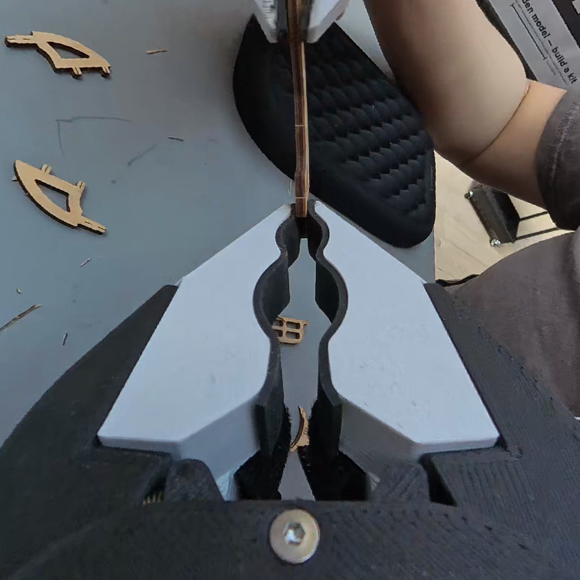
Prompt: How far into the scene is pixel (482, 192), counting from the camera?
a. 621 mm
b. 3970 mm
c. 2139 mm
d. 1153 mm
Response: c

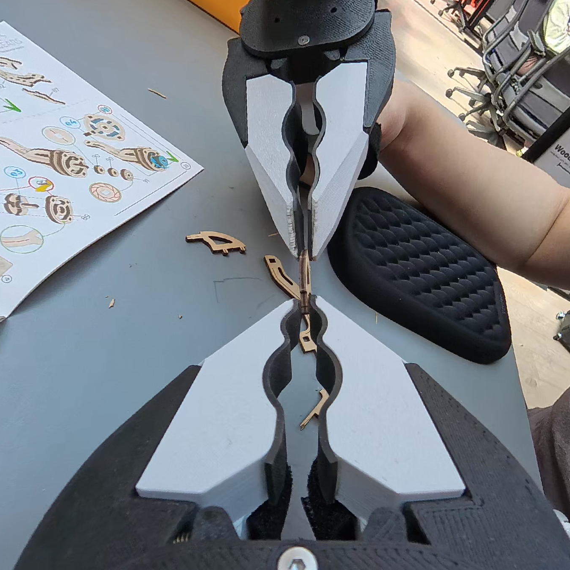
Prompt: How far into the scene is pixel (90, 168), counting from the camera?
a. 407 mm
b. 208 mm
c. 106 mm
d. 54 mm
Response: b

